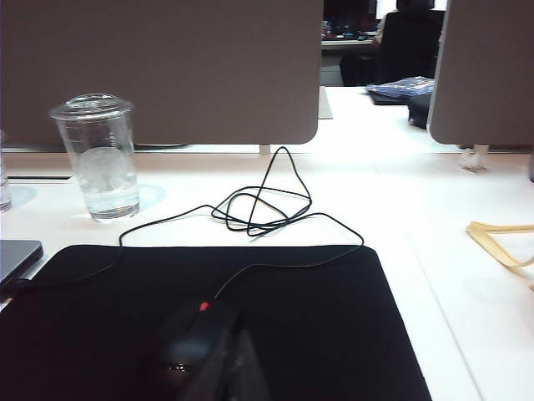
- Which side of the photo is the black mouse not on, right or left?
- right
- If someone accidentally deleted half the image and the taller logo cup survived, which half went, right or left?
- right
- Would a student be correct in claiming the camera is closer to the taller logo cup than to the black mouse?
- no
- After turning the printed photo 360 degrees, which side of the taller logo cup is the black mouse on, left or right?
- right
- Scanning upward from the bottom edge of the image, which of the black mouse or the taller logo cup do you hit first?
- the black mouse
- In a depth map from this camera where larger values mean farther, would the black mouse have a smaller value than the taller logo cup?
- yes
